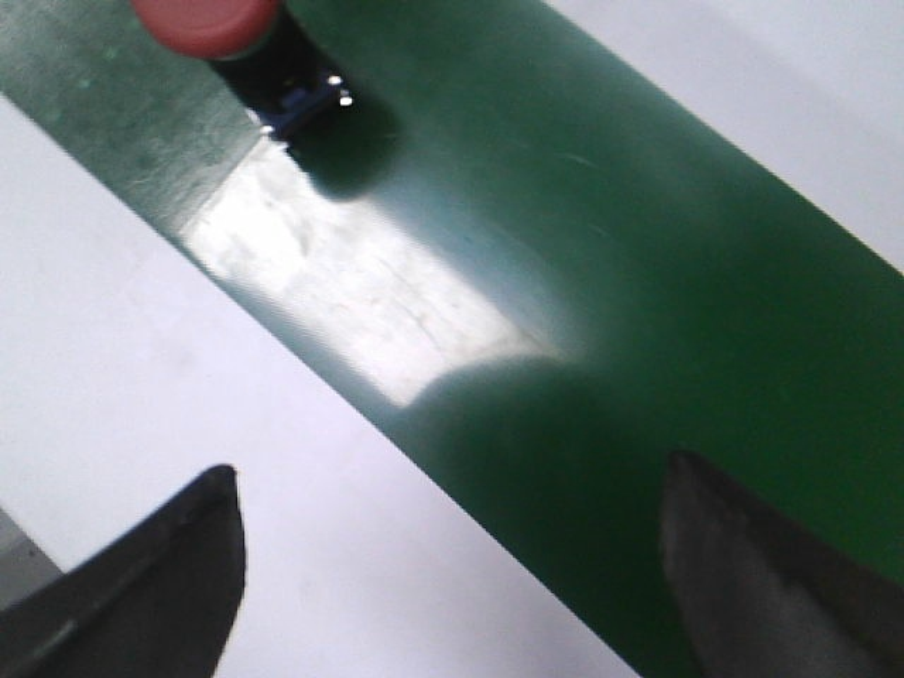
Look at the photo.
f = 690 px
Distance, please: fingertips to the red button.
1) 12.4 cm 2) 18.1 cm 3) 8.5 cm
1) 12.4 cm
